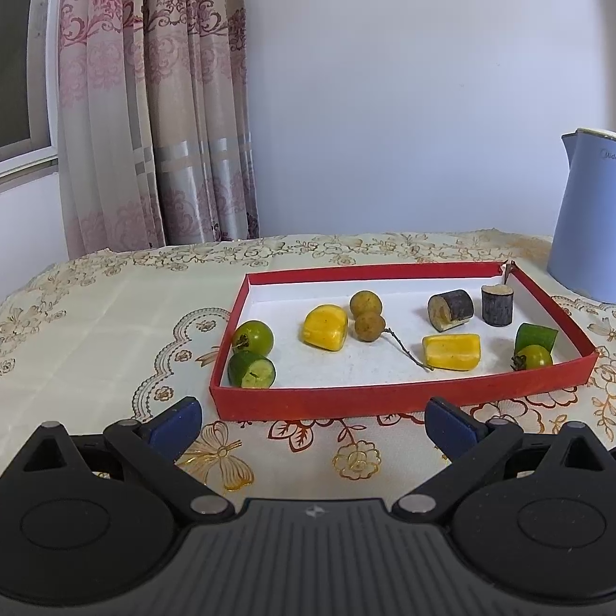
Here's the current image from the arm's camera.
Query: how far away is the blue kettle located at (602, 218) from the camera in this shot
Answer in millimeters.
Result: 338 millimeters
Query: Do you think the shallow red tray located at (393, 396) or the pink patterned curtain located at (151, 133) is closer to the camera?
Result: the shallow red tray
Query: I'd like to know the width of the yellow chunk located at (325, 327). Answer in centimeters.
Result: 4.0 centimeters
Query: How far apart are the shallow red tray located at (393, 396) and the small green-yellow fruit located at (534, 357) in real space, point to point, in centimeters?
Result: 12.1 centimeters
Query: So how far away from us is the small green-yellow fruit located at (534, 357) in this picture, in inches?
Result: 9.4 inches
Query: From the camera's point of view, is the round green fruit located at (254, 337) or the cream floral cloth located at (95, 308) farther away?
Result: the cream floral cloth
